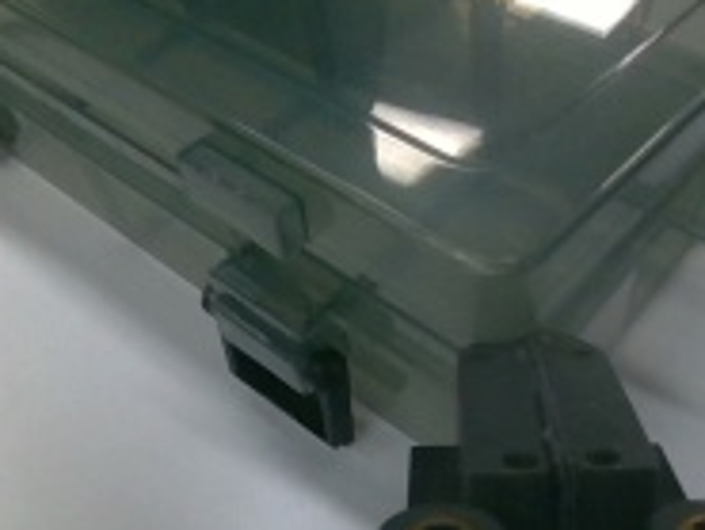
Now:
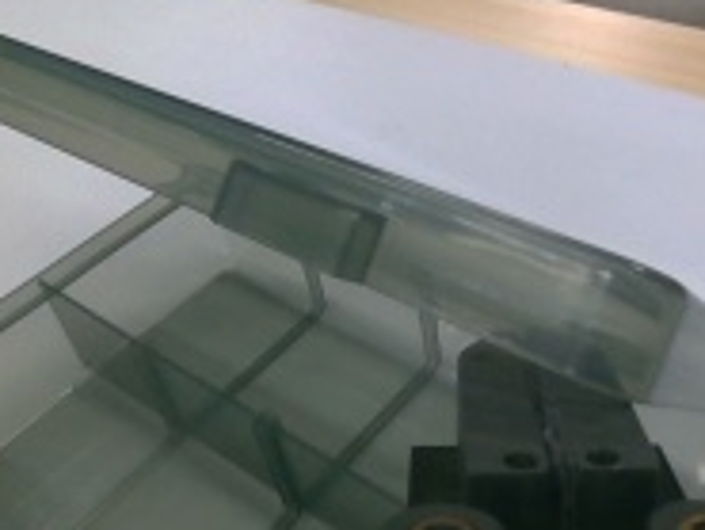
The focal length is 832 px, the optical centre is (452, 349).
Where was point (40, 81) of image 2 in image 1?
out of view
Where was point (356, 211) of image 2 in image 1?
moved
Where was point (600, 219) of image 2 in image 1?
out of view
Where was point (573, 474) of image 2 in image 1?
on the gripper
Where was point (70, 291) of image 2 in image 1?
out of view
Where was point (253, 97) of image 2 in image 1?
out of view
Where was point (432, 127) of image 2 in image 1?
out of view
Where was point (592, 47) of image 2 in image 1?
out of view
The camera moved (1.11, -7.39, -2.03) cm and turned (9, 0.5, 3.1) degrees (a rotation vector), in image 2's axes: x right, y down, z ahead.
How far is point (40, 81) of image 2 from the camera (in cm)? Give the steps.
Same point in image 1: out of view, so can't triangulate
Estimated depth ≈ 12.2 cm
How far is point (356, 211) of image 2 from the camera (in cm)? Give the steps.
Same point in image 1: it moved, so can't triangulate
Estimated depth ≈ 9.1 cm
